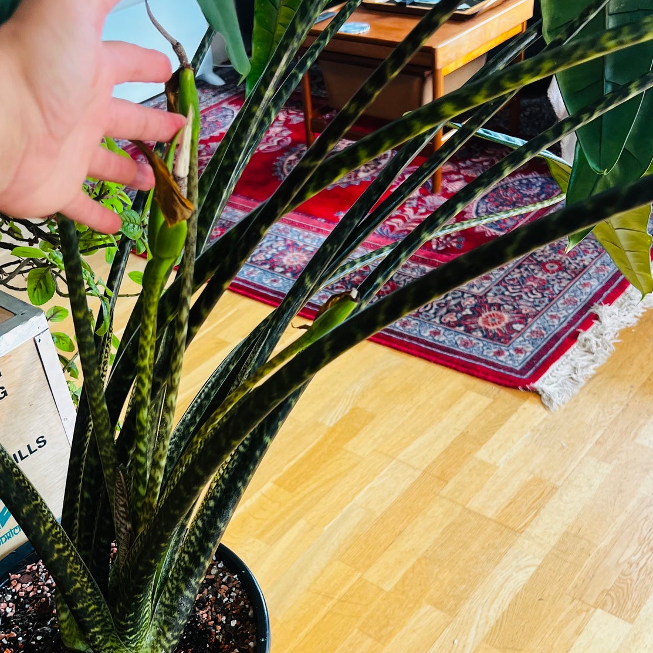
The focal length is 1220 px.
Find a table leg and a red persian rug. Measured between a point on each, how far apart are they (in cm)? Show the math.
Table leg: at (440, 131), depth ≈ 337.1 cm
Red persian rug: at (496, 307), depth ≈ 289.2 cm
Offset in the image plane ≈ 52.6 cm
Depth offset = 337.1 - 289.2 = 47.9 cm
Straight-line distance = √(offset in the image plane² + depth offset²) = √(52.6² + 47.9²) = 71.1 cm
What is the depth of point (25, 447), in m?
1.627
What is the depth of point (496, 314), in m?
2.858
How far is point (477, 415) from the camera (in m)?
2.564
